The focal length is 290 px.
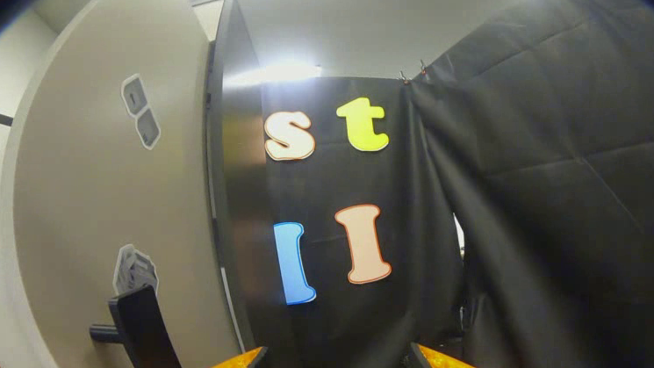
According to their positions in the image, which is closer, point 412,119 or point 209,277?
point 209,277

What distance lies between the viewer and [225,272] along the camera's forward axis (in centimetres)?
28.0

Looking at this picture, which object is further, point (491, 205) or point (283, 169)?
point (283, 169)

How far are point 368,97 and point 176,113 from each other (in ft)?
3.701

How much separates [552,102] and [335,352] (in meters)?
1.140

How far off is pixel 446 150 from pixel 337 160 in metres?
0.430

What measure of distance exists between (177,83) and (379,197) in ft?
3.023

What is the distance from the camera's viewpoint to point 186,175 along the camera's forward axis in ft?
0.835

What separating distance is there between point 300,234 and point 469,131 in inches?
28.31

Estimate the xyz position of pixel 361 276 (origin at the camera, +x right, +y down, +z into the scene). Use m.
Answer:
(0.124, 0.375, 0.953)

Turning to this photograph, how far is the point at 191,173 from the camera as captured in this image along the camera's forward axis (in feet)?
0.873

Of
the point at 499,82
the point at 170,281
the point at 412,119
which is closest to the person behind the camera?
the point at 170,281

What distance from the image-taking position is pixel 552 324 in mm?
449

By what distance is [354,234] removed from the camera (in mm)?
1006

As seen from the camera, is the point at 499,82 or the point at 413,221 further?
the point at 413,221

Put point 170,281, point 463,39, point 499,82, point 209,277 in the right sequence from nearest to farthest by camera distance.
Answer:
point 170,281 → point 209,277 → point 499,82 → point 463,39

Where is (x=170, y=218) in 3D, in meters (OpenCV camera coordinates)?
(-0.134, 0.027, 0.212)

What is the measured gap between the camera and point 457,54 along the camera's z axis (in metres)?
0.924

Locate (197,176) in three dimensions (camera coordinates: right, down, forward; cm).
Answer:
(-13.7, -1.4, 27.8)

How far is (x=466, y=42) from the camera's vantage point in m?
0.862

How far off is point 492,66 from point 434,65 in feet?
1.250

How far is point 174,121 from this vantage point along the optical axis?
0.243 metres

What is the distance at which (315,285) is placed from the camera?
2.975 feet
